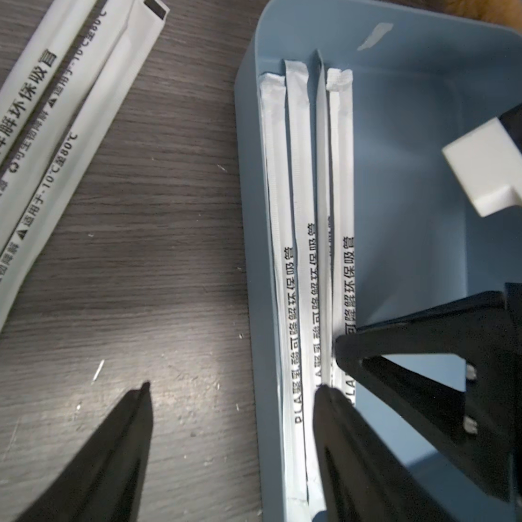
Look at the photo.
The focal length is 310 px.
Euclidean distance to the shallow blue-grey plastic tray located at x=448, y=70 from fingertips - 23 cm
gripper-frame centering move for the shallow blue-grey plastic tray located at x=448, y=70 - right: 14 cm, up: 8 cm
